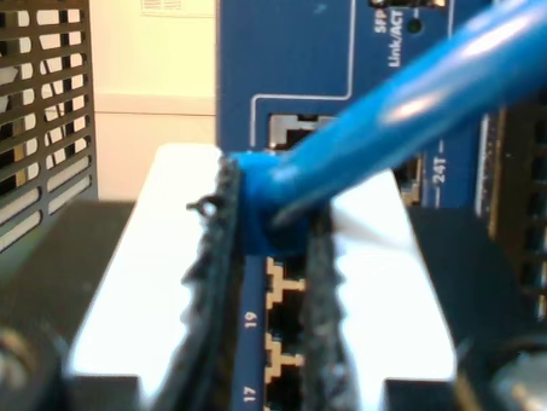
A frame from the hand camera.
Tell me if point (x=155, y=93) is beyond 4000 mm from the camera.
no
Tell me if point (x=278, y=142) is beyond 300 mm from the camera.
no
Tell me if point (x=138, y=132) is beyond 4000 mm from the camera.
no
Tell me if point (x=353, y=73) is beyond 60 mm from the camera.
yes
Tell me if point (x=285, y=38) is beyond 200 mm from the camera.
no
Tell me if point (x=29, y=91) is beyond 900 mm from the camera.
no
